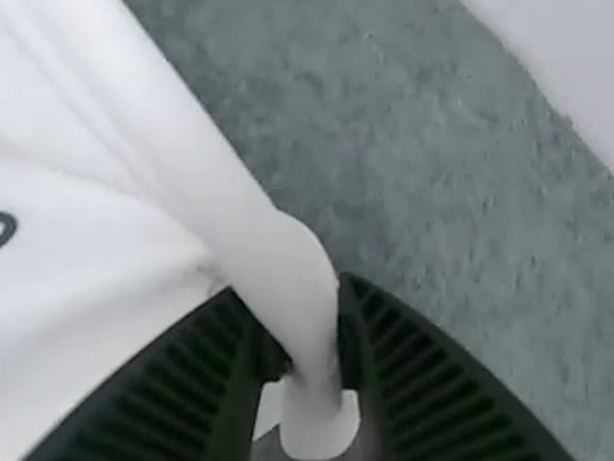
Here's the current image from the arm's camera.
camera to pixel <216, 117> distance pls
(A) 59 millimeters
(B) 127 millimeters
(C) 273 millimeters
(C)
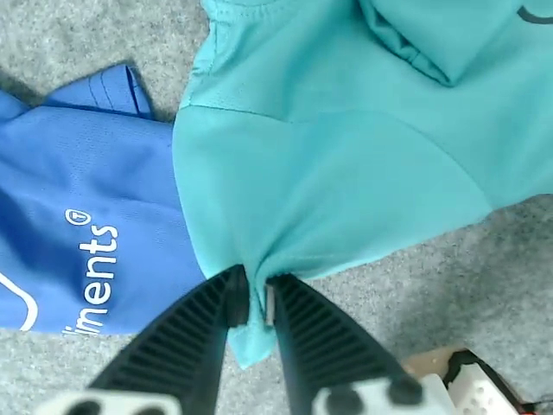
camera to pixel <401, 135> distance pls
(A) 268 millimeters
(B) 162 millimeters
(B)
